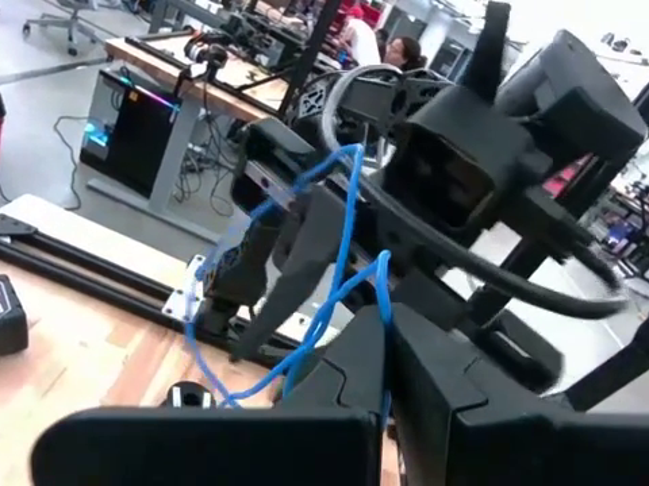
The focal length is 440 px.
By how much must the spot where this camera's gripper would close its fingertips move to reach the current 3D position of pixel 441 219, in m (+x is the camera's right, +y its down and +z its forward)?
(0.041, -0.031, 0.094)

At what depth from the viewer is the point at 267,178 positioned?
22.8 cm

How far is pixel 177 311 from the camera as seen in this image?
0.715m

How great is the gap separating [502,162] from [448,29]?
5.138 metres

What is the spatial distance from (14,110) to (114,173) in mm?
738

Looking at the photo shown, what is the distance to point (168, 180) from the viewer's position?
7.347 feet

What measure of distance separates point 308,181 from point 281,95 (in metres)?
2.142

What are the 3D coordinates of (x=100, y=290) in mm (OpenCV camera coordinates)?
(-347, 75, 690)

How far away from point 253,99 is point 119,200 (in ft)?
2.914

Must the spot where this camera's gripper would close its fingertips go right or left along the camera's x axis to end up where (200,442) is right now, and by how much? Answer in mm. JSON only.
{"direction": "left", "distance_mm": 24}

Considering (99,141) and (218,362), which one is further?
(99,141)

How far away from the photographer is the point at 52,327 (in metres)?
0.614

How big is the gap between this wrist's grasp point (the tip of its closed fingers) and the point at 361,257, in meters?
0.099

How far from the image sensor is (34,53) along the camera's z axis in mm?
3246

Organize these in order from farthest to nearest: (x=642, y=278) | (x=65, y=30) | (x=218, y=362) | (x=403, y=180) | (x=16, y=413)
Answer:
1. (x=642, y=278)
2. (x=65, y=30)
3. (x=218, y=362)
4. (x=16, y=413)
5. (x=403, y=180)

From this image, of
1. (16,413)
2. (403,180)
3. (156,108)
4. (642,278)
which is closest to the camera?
(403,180)

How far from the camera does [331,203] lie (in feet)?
0.627

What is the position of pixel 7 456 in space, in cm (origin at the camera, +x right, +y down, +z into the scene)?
(-33.3, 22.6, 46.6)

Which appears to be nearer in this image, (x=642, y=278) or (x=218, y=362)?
(x=218, y=362)

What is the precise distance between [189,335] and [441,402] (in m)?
0.696

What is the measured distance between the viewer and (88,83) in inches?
128.53

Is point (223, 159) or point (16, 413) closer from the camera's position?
point (16, 413)

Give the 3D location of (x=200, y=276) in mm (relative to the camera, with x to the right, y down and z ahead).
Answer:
(-226, 61, 811)

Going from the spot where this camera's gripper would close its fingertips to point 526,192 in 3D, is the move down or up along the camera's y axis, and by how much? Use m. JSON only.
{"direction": "up", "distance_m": 0.041}

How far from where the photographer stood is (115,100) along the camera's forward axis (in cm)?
224.6

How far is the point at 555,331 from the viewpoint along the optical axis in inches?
131.72

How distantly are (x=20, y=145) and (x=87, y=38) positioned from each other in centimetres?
212.0
